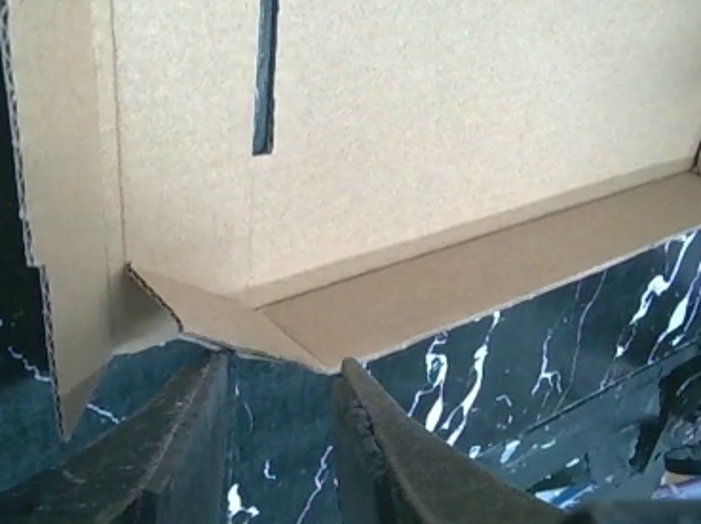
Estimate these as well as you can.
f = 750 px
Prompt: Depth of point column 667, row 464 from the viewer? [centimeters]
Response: Depth: 45.8 centimeters.

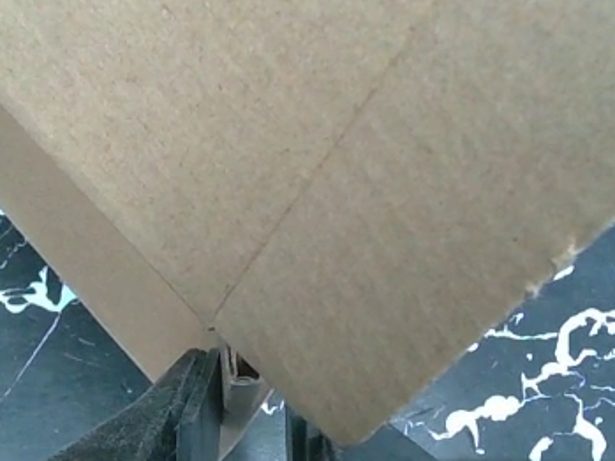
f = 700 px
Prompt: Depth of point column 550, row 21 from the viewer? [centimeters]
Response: Depth: 6.3 centimeters.

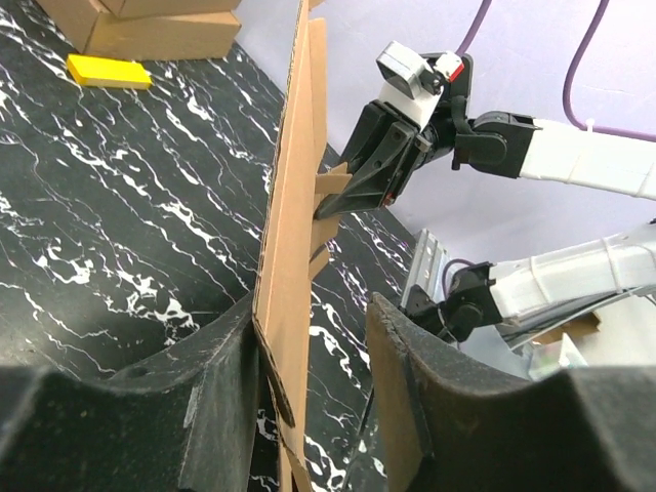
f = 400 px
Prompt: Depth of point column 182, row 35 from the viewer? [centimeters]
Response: Depth: 54.5 centimeters.

